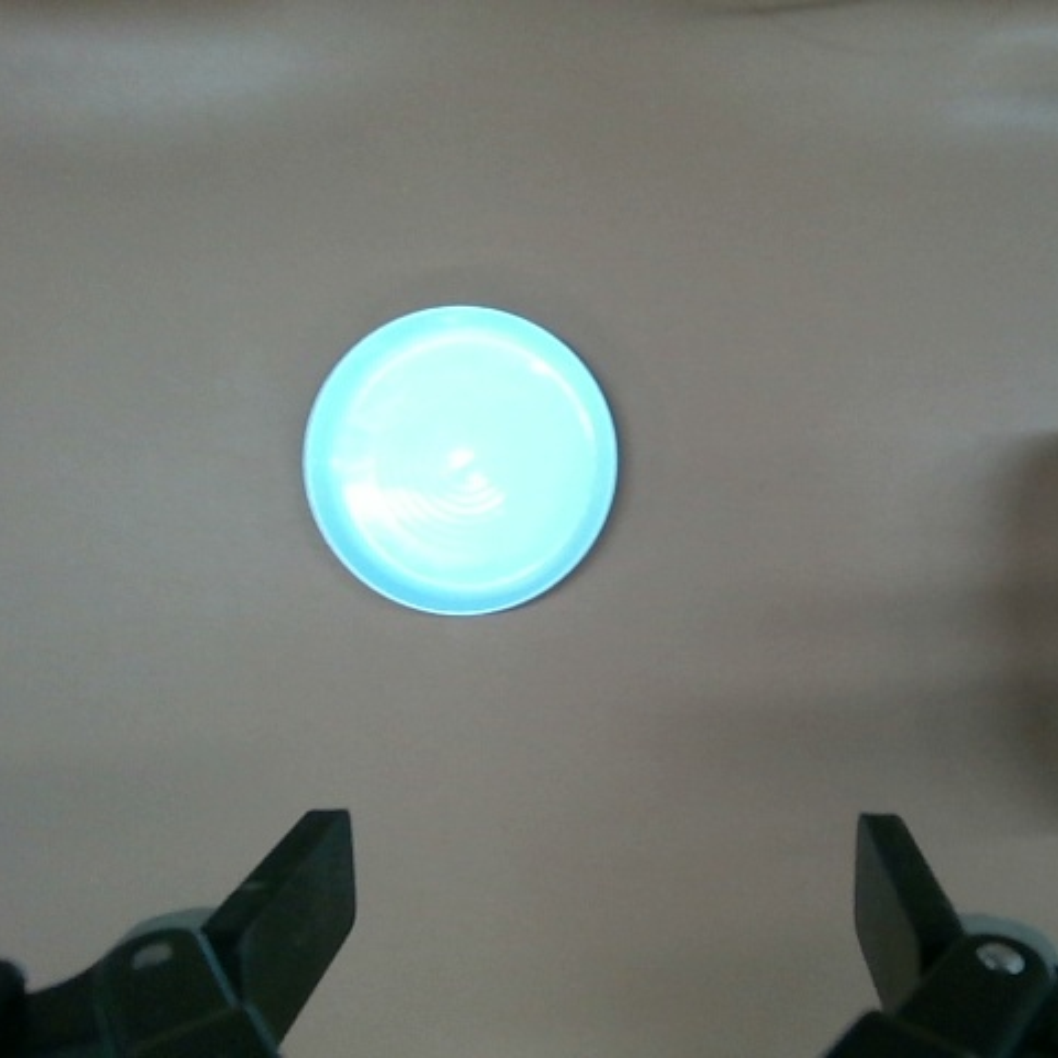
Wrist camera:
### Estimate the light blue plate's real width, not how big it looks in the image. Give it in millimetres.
186 millimetres

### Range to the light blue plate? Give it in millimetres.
526 millimetres

